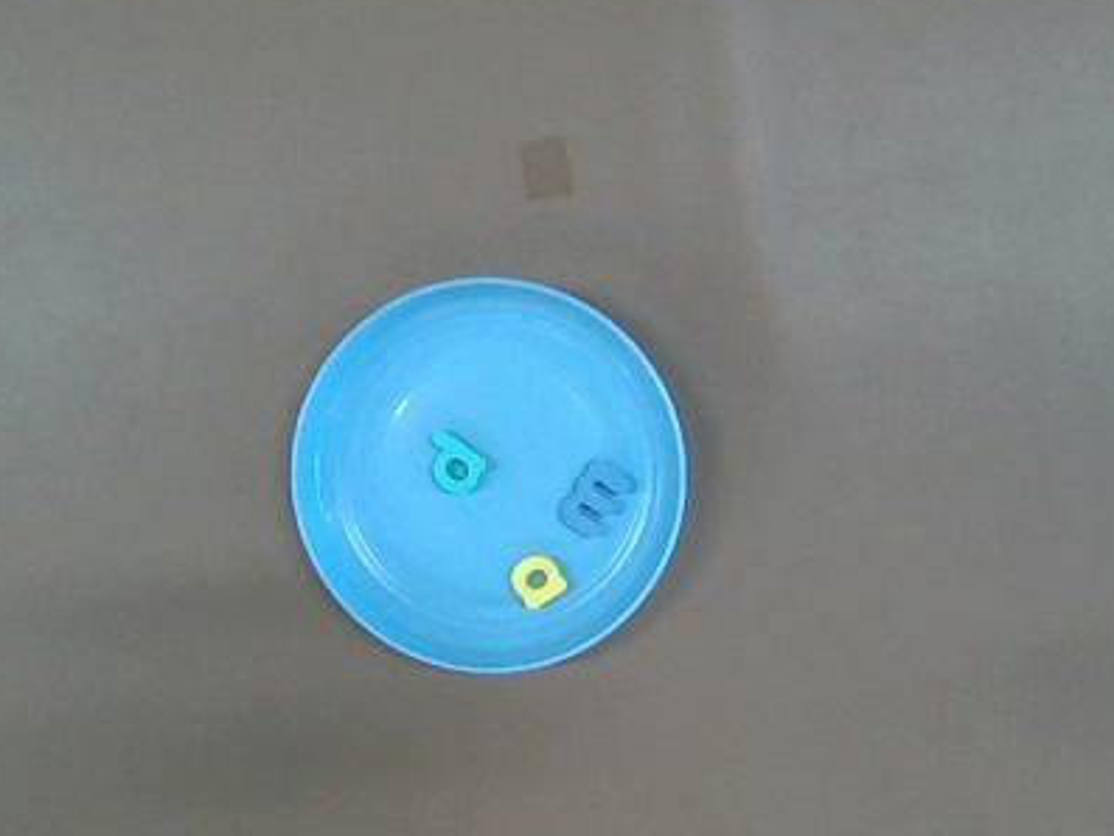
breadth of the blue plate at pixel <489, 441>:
196 mm
